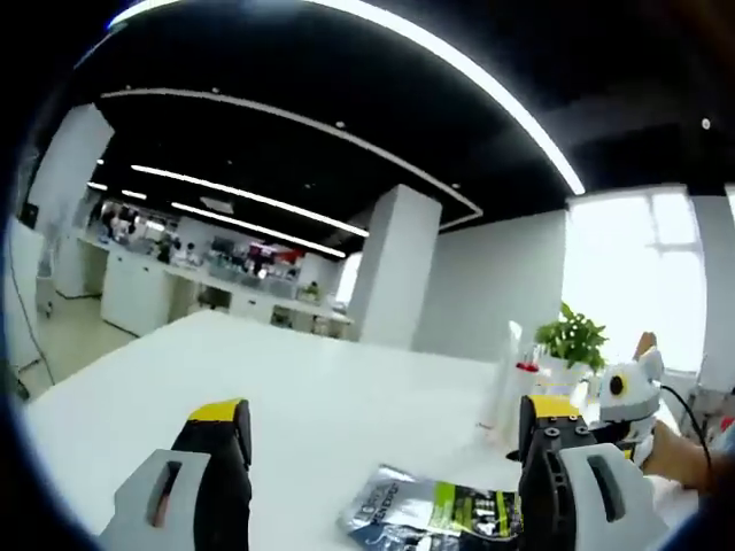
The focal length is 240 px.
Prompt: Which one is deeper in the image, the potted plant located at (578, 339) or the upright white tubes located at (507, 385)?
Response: the potted plant

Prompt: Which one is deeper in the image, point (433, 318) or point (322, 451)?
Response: point (433, 318)

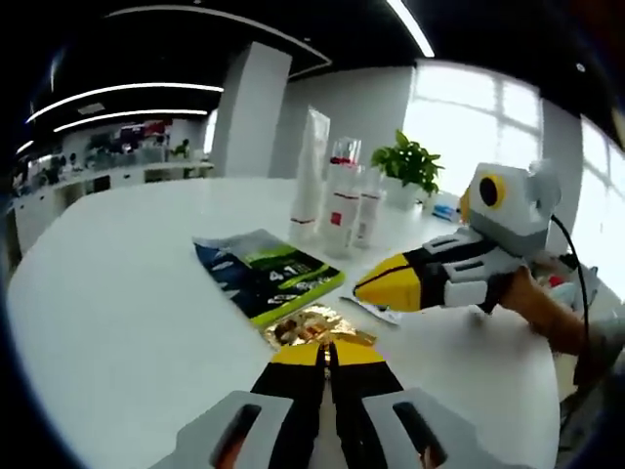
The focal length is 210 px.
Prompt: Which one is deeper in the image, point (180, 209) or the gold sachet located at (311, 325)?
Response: point (180, 209)

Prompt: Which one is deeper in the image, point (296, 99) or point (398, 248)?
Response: point (296, 99)

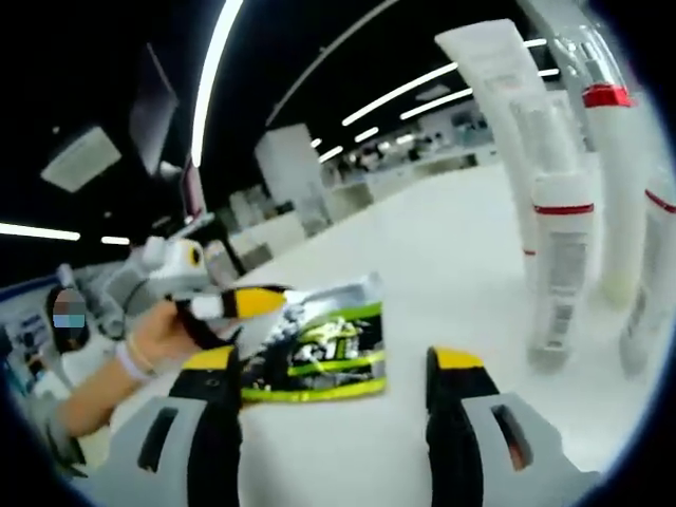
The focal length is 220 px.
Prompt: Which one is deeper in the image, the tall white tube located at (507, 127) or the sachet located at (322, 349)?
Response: the sachet

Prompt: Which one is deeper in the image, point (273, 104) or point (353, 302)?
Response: point (273, 104)

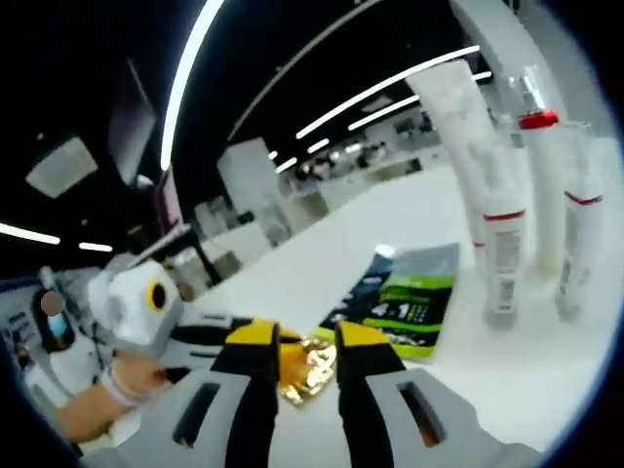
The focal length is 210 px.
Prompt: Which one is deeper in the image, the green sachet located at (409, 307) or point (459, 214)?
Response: point (459, 214)

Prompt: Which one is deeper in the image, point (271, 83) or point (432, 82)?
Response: point (271, 83)

